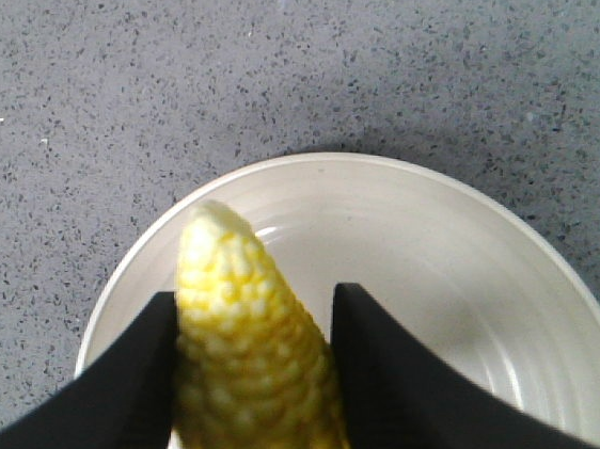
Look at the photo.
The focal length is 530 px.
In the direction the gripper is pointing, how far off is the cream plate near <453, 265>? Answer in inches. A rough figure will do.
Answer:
3 inches more.
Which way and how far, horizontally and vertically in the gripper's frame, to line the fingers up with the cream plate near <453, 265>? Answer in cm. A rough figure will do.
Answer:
The gripper should go 7 centimetres to the right and 3 centimetres down.
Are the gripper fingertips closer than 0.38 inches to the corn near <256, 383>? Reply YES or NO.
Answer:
NO
